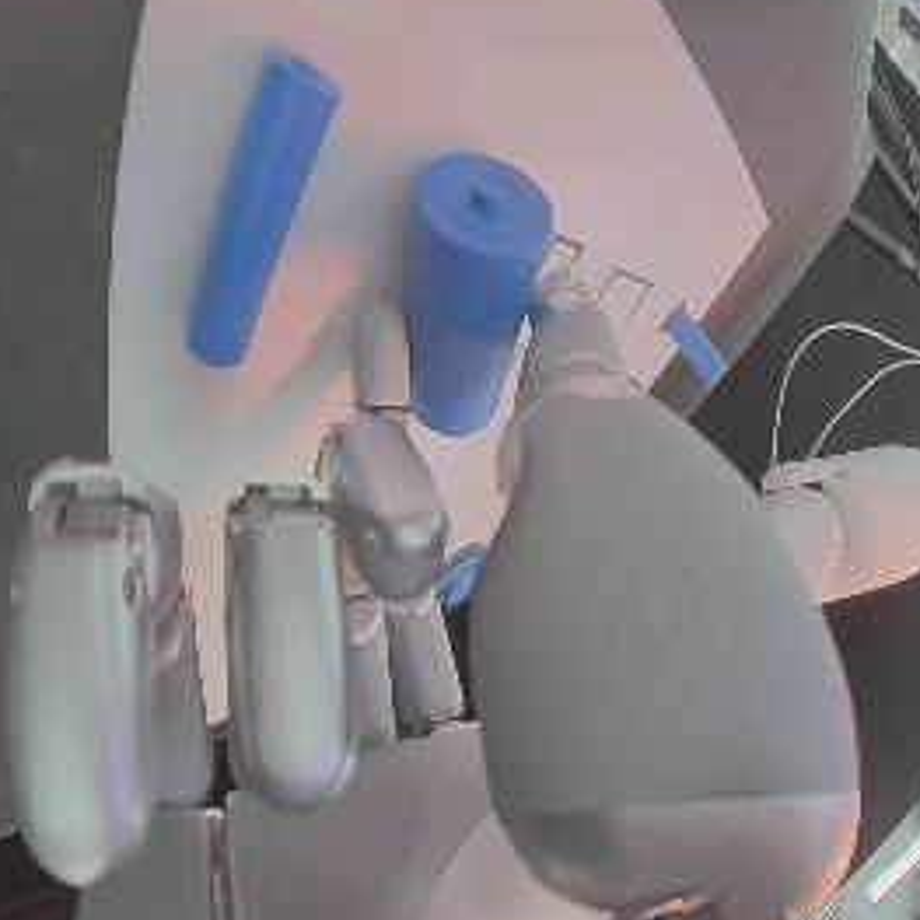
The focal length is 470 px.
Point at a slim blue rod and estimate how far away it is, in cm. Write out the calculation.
Pixel: (260, 204)
Edges: (206, 363), (307, 61)
Apparent span = √((307 − 206)² + (363 − 61)²) = 318 px
Physical span ≈ 5.6 cm
Distance = focal length × physical span ÷ apparent span = 470 × 5.6 ÷ 318 = 8.3 cm
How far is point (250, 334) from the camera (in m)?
0.099
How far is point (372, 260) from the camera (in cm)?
11.9
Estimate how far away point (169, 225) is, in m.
0.078
